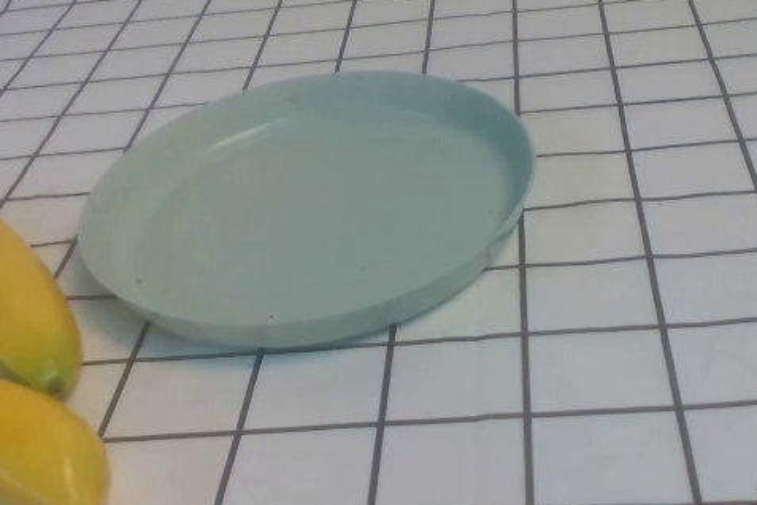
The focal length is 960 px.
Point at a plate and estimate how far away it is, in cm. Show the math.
Location: (308, 210)
Edges: (83, 257), (533, 167)
Size in pixels = √((533 − 83)² + (257 − 167)²) = 459 px
Actual size ≈ 17.6 cm
Depth = focal length × actual size / size in pixels = 960 × 17.6 / 459 = 36.8 cm
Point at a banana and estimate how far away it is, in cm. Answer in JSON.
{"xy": [16, 312], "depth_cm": 32.5}
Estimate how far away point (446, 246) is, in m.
0.36
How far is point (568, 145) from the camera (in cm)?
41.5
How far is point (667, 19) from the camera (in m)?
0.49
